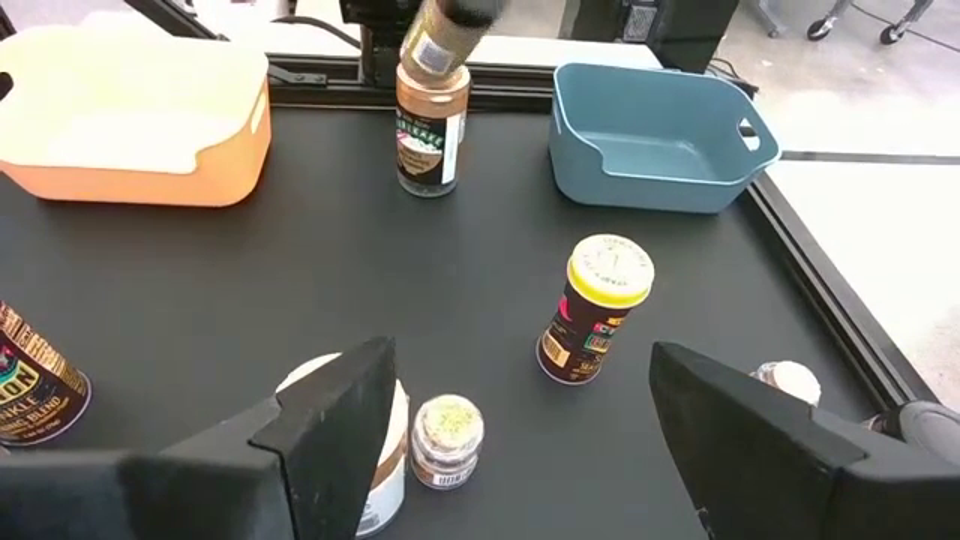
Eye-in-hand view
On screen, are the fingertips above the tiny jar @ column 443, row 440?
yes
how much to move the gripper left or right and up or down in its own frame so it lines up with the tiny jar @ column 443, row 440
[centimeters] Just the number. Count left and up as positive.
+3.1, -11.7
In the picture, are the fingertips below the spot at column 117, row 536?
no
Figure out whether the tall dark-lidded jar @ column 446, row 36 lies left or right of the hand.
left
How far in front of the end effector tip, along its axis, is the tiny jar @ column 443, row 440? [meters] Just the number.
0.111
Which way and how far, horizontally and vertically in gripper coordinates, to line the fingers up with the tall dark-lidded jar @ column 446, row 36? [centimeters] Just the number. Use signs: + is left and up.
+3.5, +8.9
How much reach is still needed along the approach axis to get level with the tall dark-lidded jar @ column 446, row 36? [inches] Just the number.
10.3
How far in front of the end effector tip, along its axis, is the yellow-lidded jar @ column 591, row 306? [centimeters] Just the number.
16.0
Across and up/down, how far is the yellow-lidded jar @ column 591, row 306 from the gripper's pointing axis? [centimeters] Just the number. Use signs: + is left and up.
-5.3, -6.2
